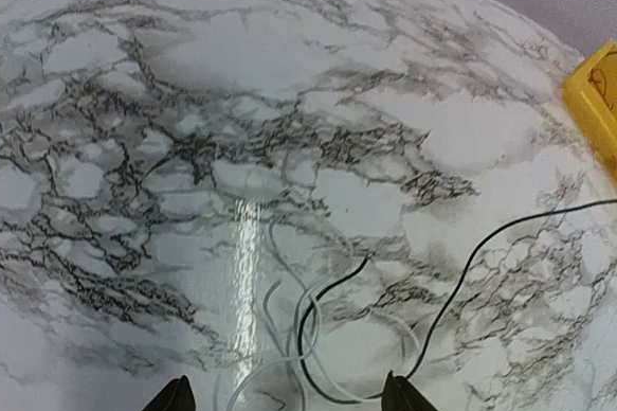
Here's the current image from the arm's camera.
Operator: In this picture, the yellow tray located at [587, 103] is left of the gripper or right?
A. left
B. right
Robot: B
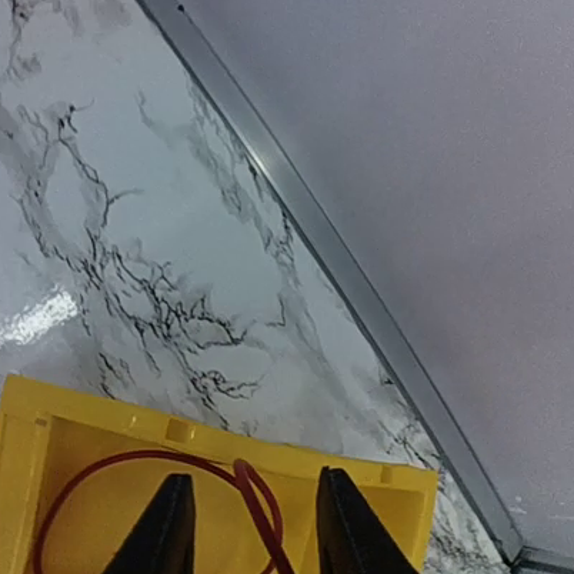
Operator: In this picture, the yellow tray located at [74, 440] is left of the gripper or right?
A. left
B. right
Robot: A
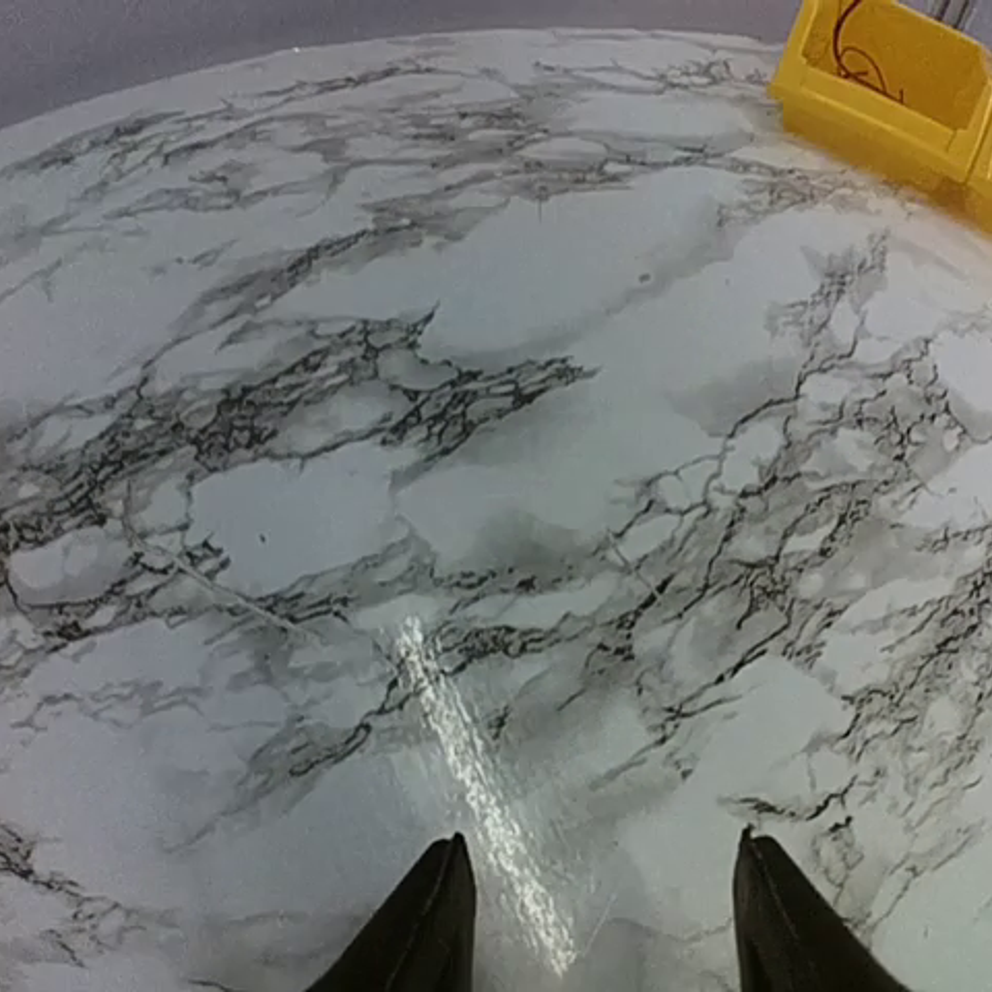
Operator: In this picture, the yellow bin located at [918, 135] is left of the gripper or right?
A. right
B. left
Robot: A
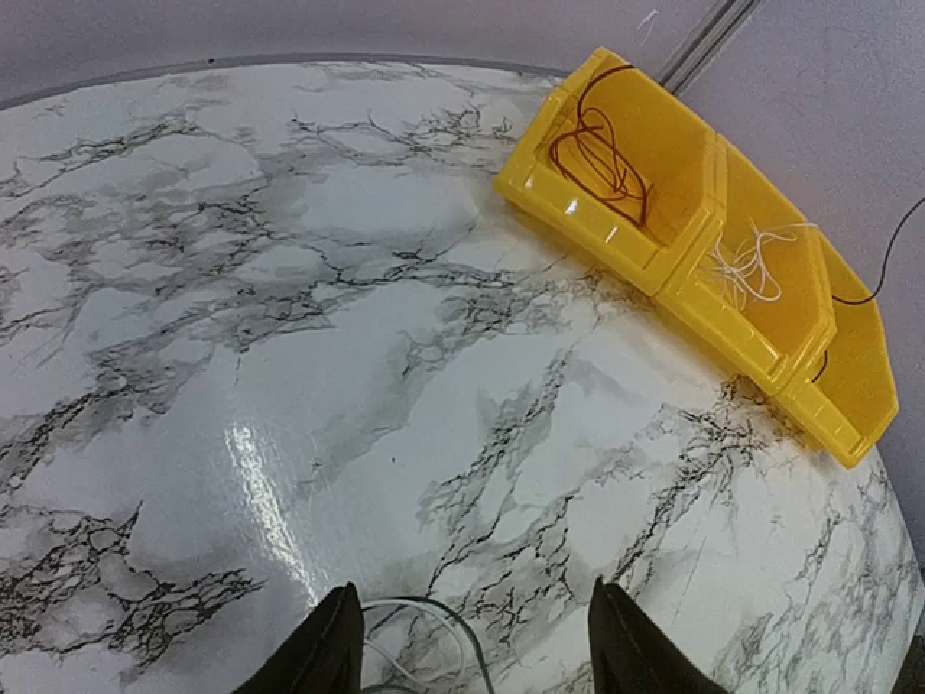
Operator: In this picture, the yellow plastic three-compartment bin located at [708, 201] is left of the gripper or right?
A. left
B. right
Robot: B
